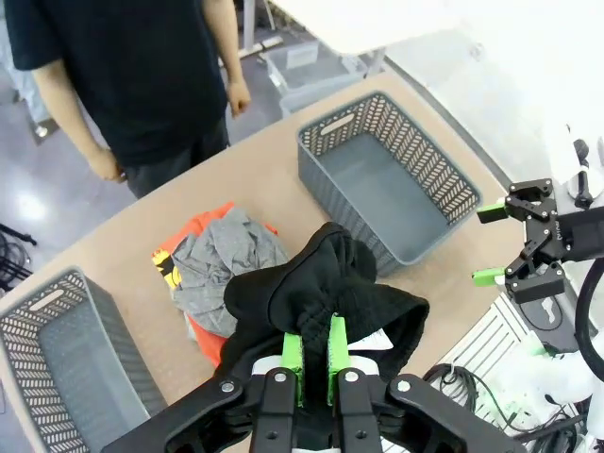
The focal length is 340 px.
Operator: Is distance camera to the orange T-shirt at column 200, row 226 smaller than 140 cm? (Y/N)
Robot: Y
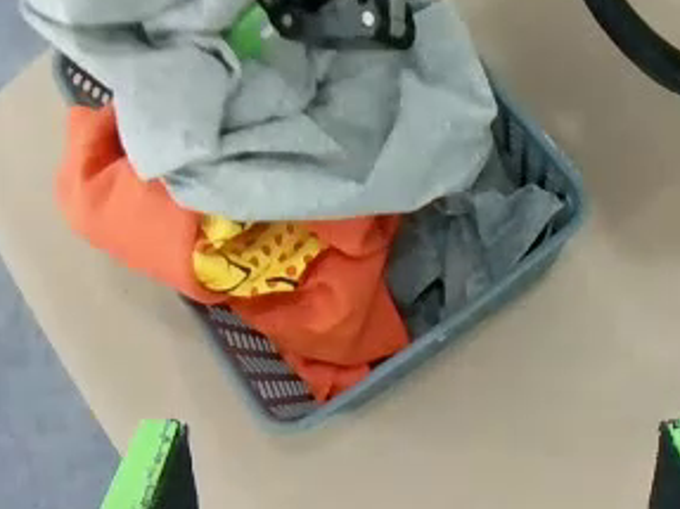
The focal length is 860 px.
Operator: Is distance camera to the grey sweatshirt at column 207, row 72 smaller than 80 cm? (Y/N)
Robot: Y
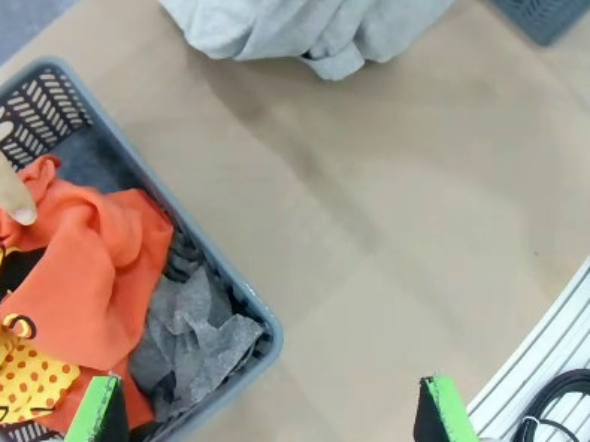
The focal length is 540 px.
Operator: Is distance camera to the orange T-shirt at column 15, row 300 smaller than 69 cm? (Y/N)
Robot: Y
